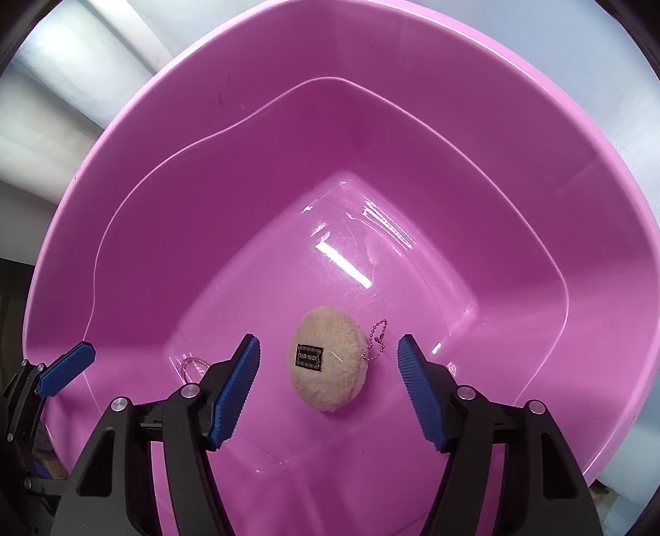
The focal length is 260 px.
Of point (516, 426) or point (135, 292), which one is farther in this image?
point (135, 292)

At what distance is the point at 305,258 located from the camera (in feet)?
0.804

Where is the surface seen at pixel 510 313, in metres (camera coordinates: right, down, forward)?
(0.132, 0.032, 0.155)

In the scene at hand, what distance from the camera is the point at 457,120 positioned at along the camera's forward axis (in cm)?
10.0

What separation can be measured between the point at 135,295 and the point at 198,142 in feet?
0.449

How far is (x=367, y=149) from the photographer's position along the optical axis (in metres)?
0.192

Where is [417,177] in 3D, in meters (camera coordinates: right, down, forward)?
(0.061, -0.065, 0.169)

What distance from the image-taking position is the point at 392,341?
0.731ft

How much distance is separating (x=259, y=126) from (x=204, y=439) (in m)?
0.169

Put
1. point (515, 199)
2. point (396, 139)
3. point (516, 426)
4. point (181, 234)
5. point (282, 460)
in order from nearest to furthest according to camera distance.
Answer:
point (516, 426)
point (515, 199)
point (396, 139)
point (181, 234)
point (282, 460)

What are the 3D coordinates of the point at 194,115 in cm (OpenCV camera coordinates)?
(-7.4, -8.5, 11.1)

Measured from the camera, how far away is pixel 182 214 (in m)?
0.161

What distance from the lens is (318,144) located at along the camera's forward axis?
196mm

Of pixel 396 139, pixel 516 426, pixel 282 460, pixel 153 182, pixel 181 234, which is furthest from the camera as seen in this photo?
pixel 282 460

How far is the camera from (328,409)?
0.182 metres

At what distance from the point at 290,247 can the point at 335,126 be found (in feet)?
0.395

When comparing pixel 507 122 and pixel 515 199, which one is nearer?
pixel 507 122

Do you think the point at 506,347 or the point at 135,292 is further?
the point at 135,292

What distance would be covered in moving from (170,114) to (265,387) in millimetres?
241

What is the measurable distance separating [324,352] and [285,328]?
0.066 m

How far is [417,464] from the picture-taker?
11.2 cm

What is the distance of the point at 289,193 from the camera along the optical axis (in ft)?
0.755

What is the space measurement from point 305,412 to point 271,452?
0.227 feet
